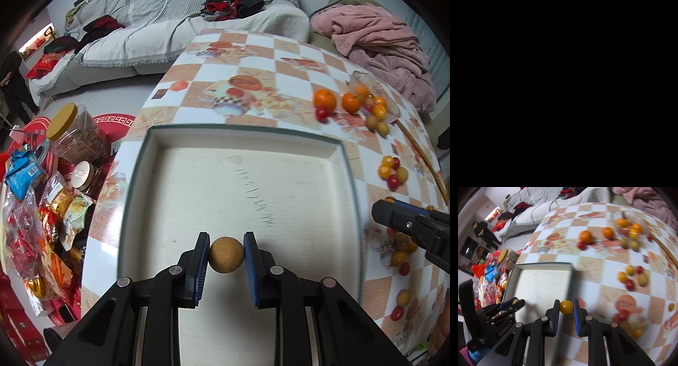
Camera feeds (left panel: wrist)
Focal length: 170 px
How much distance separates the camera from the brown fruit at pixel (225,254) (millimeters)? 104 millimeters
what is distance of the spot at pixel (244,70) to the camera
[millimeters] 245 millimeters
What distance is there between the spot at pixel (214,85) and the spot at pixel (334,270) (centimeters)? 28.9 centimeters
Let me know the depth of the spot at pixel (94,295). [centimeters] 12.6 centimeters
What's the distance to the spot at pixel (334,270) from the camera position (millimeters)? 140 millimeters
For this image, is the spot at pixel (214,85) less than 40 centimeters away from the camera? yes
